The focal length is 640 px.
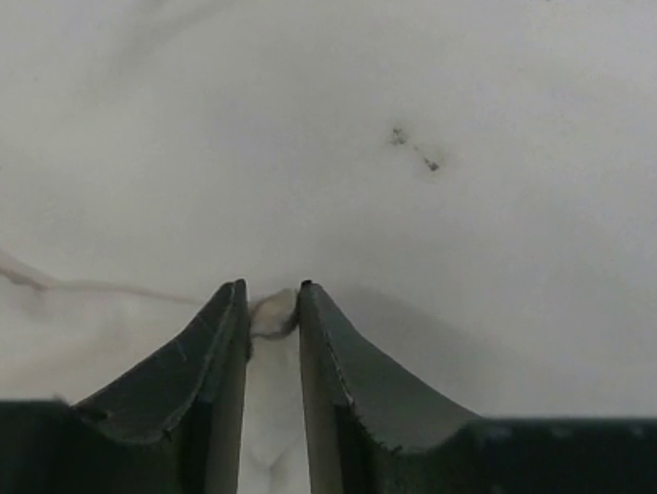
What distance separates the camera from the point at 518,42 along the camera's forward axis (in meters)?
0.159

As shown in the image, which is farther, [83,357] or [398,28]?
[83,357]

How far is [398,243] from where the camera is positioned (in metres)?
0.172

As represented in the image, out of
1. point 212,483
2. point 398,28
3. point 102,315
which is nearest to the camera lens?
point 212,483

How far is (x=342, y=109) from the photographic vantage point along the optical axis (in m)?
0.167

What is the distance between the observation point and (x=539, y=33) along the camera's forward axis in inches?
6.21

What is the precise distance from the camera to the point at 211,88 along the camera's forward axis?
0.171m

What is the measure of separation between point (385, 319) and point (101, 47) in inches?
4.32

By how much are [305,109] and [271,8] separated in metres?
0.028

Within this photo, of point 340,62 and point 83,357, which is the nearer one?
point 340,62

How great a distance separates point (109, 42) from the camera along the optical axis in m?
0.172

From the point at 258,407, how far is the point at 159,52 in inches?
4.10

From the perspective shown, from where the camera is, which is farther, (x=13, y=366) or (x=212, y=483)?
(x=13, y=366)

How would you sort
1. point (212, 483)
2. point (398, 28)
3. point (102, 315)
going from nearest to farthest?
point (212, 483) → point (398, 28) → point (102, 315)

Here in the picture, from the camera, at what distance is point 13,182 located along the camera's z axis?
0.183 metres

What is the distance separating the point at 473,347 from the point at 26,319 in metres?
0.130

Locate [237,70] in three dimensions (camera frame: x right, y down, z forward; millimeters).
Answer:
(-25, -48, 169)

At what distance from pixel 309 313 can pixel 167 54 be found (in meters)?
0.090

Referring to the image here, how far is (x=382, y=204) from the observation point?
0.170 m

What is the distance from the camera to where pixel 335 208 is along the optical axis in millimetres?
172

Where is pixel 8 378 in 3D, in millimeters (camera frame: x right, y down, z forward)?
(-94, 39, 181)

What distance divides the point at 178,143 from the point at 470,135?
7.8cm

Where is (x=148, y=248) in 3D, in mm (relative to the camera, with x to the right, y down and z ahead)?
(-53, 0, 182)
